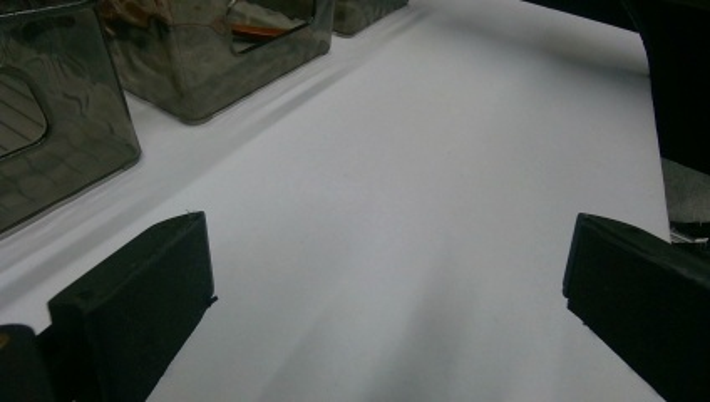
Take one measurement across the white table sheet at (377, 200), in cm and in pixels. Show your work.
True span ~ 33.5 cm
Opposite edges: (67, 200), (663, 200)
Span in pixels = 663 - 67 = 596 px
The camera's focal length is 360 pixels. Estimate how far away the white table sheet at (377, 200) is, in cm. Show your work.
Depth = focal length * true span / span in pixels = 360 * 33.5 / 596 = 20.2 cm
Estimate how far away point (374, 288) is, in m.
0.16
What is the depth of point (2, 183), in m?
0.14
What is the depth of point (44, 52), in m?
0.13
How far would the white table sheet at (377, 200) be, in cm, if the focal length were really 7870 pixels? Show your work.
Depth = focal length * true span / span in pixels = 7870 * 33.5 / 596 = 442.4 cm
